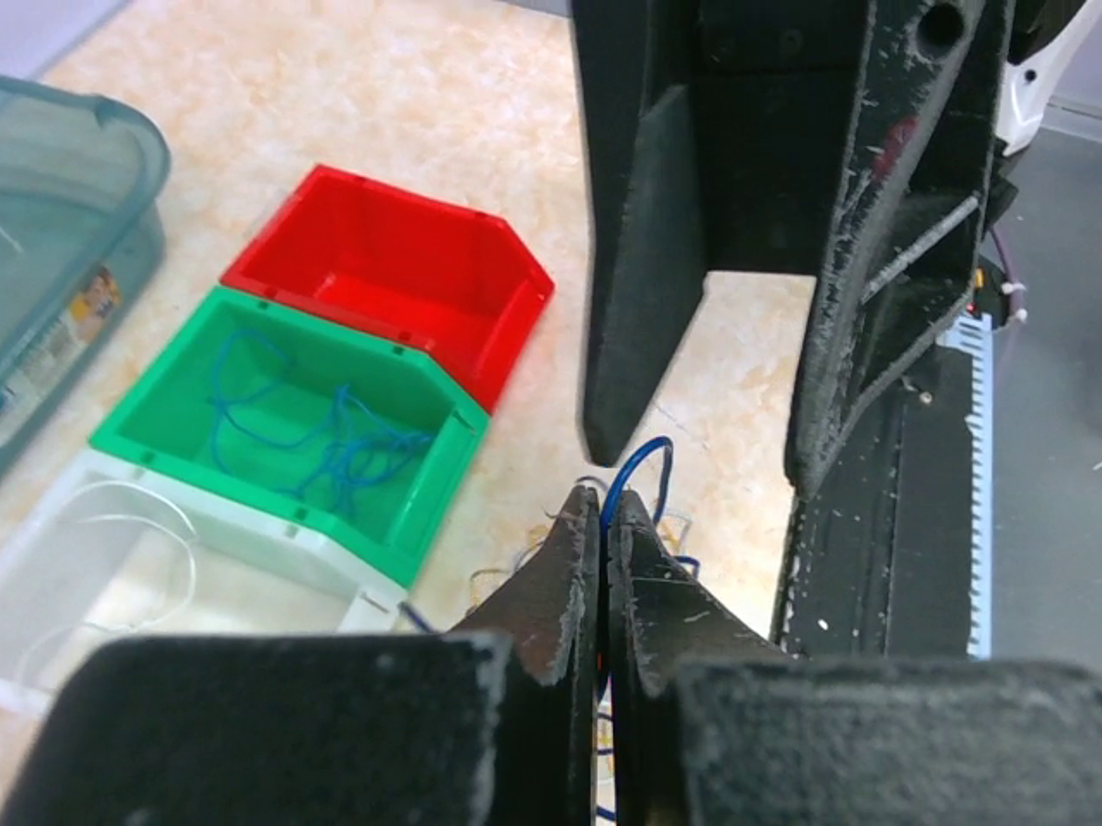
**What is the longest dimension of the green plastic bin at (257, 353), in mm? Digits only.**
182

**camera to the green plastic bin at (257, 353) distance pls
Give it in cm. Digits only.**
47.7

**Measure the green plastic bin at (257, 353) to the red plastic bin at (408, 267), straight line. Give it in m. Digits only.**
0.127

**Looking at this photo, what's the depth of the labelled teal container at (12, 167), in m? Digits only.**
0.562

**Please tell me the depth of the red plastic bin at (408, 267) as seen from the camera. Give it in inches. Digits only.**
21.6

